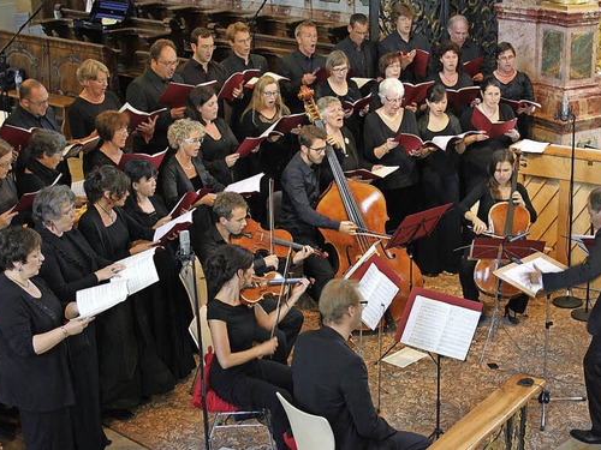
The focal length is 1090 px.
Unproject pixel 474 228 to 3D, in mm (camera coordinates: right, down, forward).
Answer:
(1084, 23, 6755)

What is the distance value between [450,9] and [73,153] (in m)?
4.58

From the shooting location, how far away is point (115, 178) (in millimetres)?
5652

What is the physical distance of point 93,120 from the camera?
23.6ft

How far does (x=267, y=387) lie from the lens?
5.21 metres

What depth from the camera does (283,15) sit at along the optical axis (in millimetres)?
13323

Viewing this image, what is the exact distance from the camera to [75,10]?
45.4ft

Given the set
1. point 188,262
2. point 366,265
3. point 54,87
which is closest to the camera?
point 188,262

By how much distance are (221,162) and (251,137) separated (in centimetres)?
45

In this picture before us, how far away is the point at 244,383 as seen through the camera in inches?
206

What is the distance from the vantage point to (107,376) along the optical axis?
19.3ft

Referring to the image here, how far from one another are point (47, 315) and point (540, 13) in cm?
521

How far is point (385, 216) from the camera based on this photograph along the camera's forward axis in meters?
6.71

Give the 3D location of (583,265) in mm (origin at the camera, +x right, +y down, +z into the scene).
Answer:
(1449, 209, 5526)

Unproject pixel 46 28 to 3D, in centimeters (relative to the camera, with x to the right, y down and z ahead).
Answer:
(-282, -219, 1213)

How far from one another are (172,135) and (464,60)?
3.22 meters

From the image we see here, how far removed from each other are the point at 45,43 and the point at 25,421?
6938 mm

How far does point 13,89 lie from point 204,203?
6095mm

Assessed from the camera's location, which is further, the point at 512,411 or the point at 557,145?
the point at 557,145

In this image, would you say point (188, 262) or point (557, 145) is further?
point (557, 145)

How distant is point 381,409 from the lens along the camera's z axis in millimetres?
6076

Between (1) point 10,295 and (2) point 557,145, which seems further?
(2) point 557,145

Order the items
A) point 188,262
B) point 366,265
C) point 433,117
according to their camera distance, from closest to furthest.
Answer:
point 188,262 < point 366,265 < point 433,117
